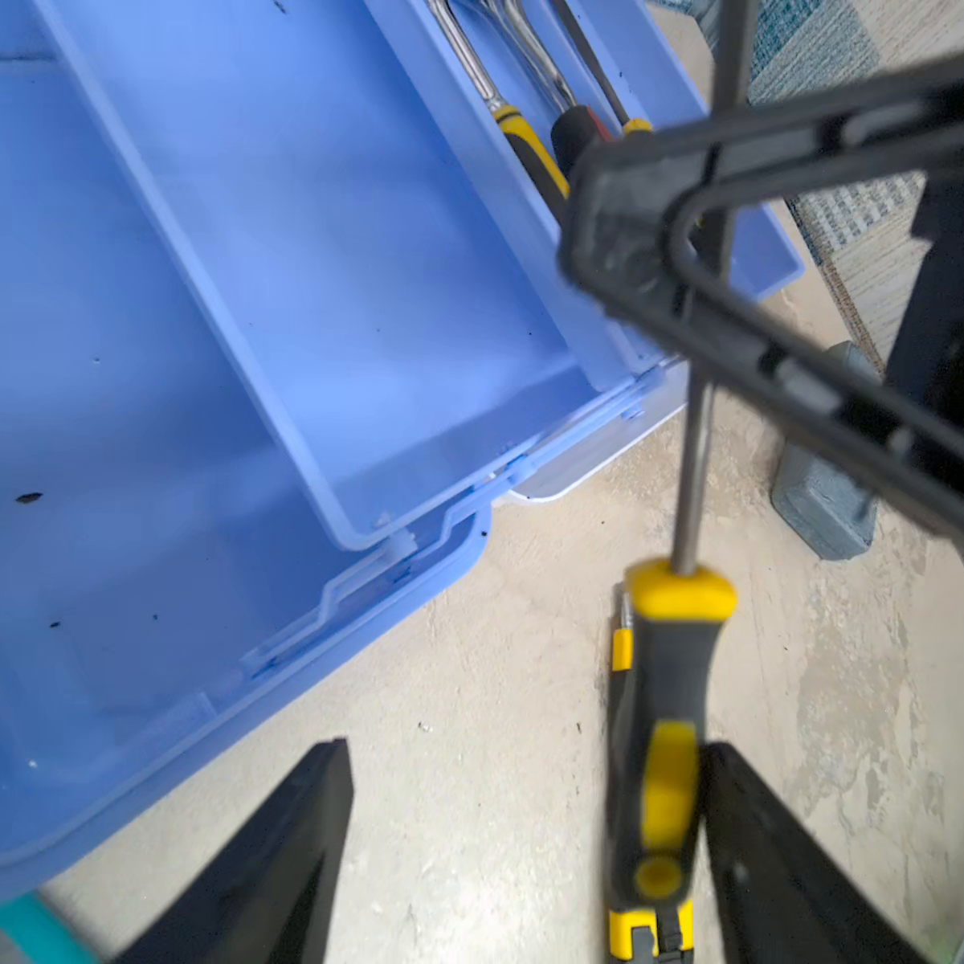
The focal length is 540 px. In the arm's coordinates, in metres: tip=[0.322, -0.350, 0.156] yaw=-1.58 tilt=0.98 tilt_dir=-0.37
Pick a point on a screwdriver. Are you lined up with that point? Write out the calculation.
Screwdriver: pixel (666, 668)
Spot straight below the gripper: (349, 752)
Error right in the picture ≈ 0.014 m
Error up in the picture ≈ 0.015 m
Picture right, in the arm's axes = (cos(yaw), sin(yaw)) = (cos(-1.58), sin(-1.58)) = (-0.009, -1.000)
Picture up, in the arm's axes = (-sin(yaw), cos(yaw)) = (1.000, -0.009)
Move = error right * picture right + error up * picture up = 0.014 * (-0.009, -1.000) + 0.015 * (1.000, -0.009) = (0.015, -0.014) m
Goal = tip + move = (0.322, -0.350) + (0.015, -0.014) = (0.337, -0.364) m
Distance to move = sqrt(0.015^2 + (-0.014)^2) = 0.021 m
Lined up (within 0.02 m)? 0.021 >= 0.02, so no
